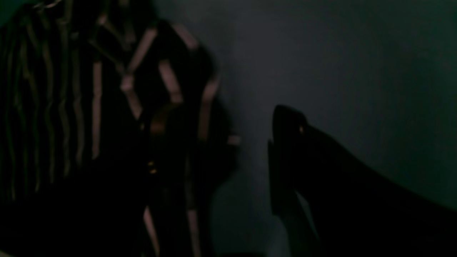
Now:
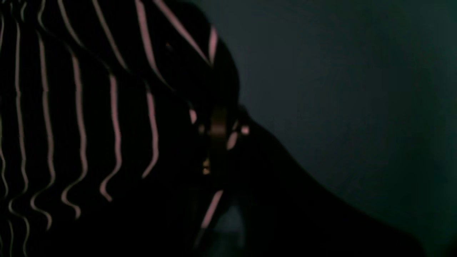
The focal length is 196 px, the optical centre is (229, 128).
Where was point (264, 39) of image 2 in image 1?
[321, 77]
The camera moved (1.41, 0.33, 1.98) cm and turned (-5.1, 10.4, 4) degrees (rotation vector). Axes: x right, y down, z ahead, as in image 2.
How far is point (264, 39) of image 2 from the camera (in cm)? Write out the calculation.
Match in image 1: (321, 77)
Lens distortion: small
With the camera's turn undone = (321, 77) rotated by (5.1, -10.4, -4) degrees = (278, 57)
Disparity in y = 57 - 39 = 18 px
Pixels from centre = 57 - 128 = -71 px
Depth = (focal length * move down - pixels from centre * move ahead) / disparity = (196 * 0.33 - (-71) * 1.98) / 18 = (64.68 - (-140.58)) / 18 = 205.26 / 18 = 11.4 cm
